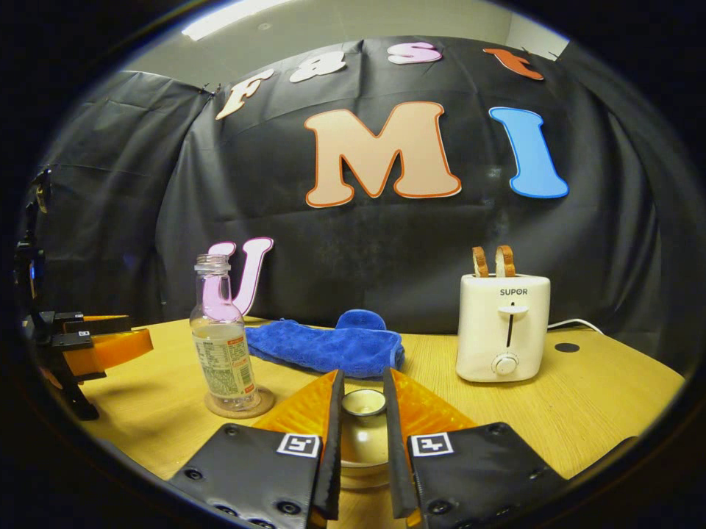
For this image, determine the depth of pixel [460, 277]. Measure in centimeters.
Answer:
52.9 centimeters
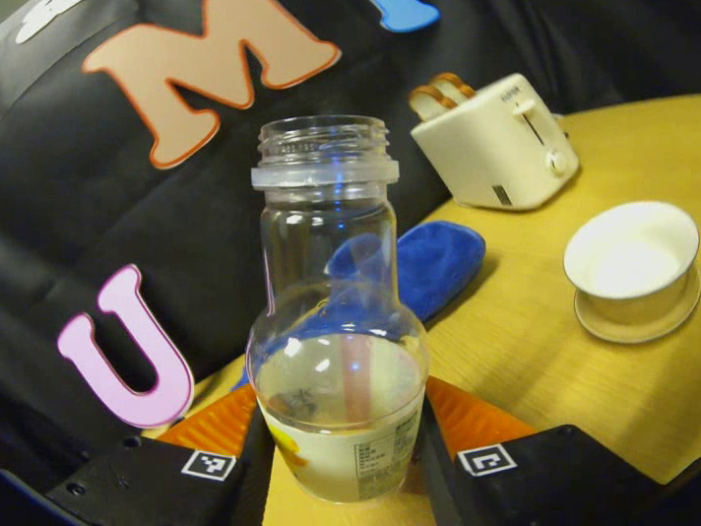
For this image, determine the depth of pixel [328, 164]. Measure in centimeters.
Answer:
8.0 centimeters
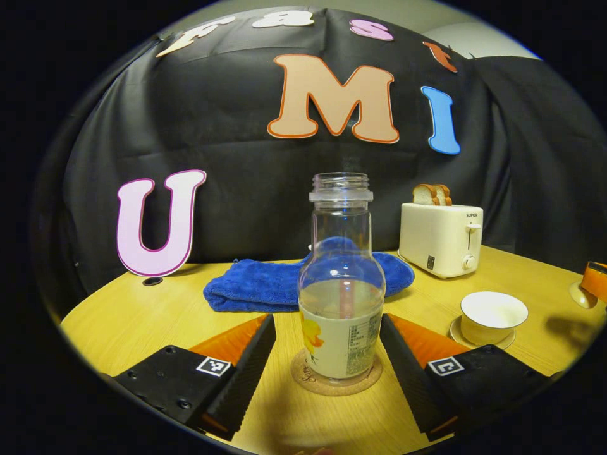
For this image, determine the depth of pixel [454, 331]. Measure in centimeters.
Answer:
16.5 centimeters
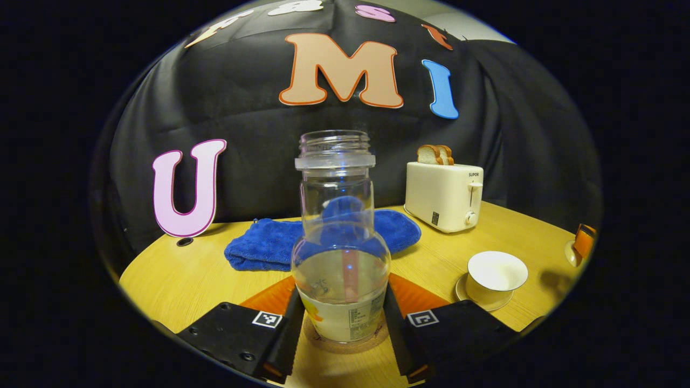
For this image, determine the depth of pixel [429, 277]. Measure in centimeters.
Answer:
21.7 centimeters
